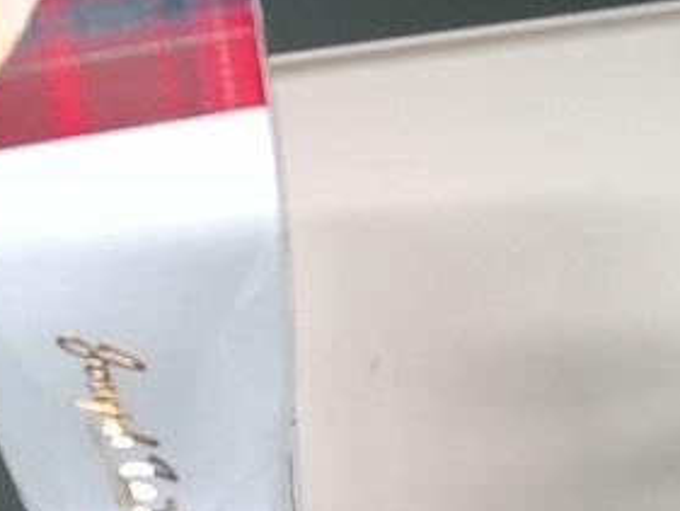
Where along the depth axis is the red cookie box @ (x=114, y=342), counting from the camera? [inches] 4.4 inches
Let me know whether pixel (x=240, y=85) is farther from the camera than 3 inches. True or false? true
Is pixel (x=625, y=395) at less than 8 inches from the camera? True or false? false
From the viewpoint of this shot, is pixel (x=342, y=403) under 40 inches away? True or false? true
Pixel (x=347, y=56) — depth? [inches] 15.3 inches
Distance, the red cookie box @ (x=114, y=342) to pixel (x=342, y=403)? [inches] 11.4 inches
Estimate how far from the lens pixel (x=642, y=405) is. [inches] 16.1 inches
